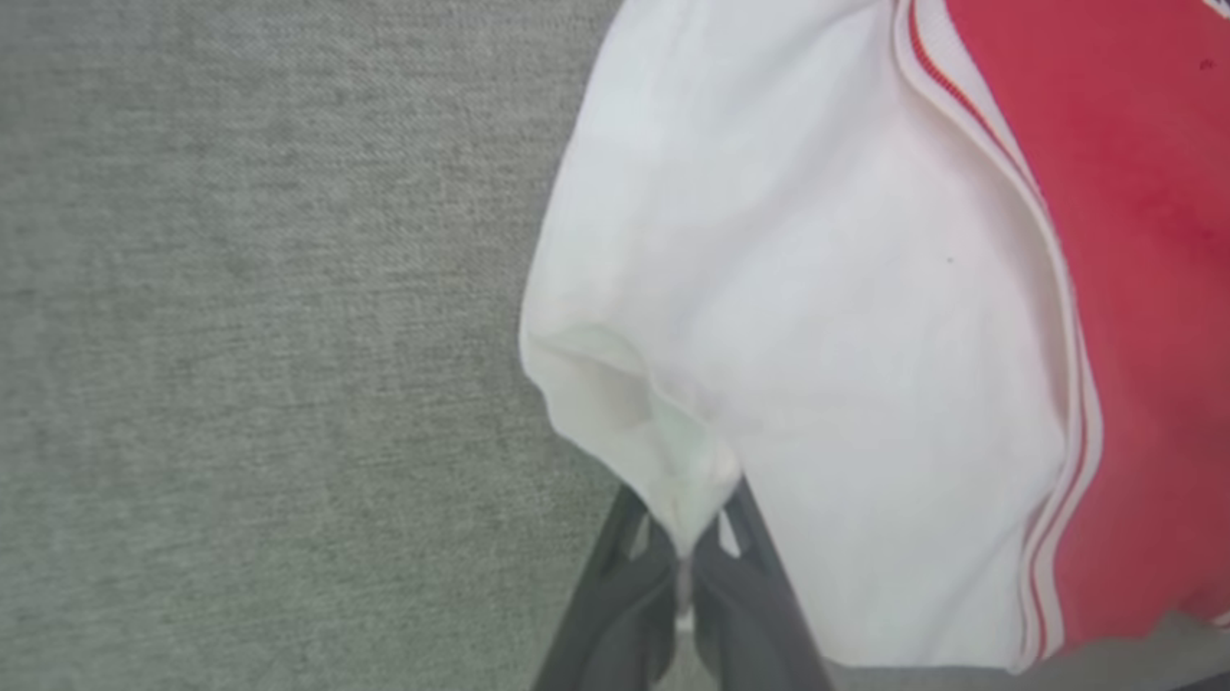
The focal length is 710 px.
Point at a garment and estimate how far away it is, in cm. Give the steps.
Location: (789, 331)
Edges: (526, 293), (1056, 293)
Span in the image = 1056 - 526 = 530 px
Actual span ~ 10.9 cm
Distance from the camera = focal length * actual span / span in the image = 710 * 10.9 / 530 = 14.6 cm
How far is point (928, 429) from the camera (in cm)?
14.2
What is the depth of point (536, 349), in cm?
12.5
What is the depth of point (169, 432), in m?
0.115
